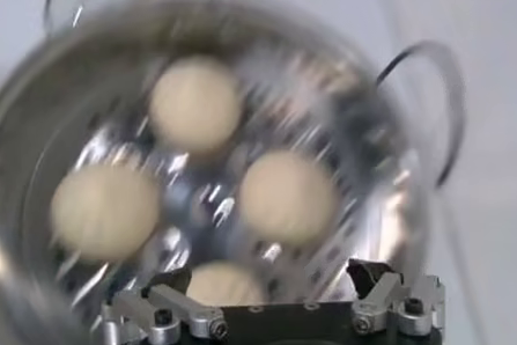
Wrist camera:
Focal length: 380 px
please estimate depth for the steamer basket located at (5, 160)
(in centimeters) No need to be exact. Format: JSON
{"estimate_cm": 27}
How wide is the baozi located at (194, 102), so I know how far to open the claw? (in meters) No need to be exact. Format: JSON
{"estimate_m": 0.08}
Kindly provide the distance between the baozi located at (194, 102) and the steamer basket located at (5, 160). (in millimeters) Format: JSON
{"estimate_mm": 141}
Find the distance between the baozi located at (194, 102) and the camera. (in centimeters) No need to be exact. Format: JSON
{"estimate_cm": 30}
